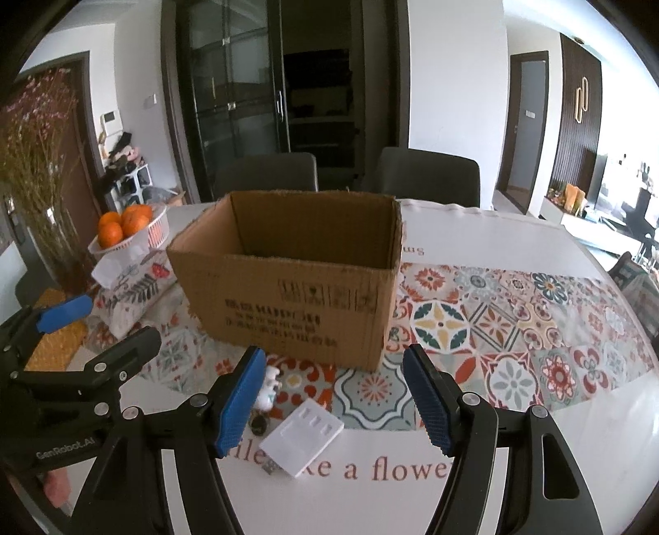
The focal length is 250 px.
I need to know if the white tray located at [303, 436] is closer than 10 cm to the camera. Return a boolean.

false

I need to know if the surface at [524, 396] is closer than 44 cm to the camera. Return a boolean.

true

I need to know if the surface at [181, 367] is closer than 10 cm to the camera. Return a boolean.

false

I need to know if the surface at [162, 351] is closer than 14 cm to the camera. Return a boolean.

false

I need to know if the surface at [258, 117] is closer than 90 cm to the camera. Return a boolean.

false

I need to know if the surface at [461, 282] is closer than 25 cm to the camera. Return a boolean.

false

